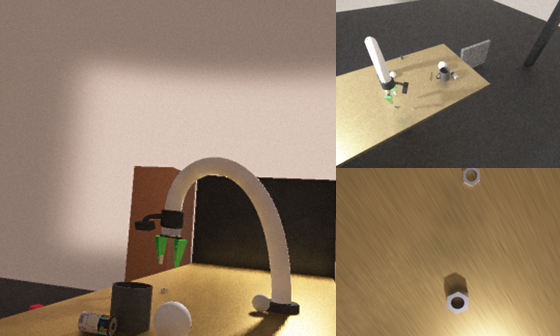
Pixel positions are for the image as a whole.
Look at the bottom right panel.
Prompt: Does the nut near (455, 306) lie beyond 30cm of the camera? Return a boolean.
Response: false

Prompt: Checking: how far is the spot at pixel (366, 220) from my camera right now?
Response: Depth: 17.6cm.

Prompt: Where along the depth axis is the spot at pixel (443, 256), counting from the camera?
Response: 17.9cm from the camera.

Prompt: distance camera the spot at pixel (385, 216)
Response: The spot at pixel (385, 216) sits about 17.4cm away.

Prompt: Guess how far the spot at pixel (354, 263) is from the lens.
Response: Depth: 18.5cm.

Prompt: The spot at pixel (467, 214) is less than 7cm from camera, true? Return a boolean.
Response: false

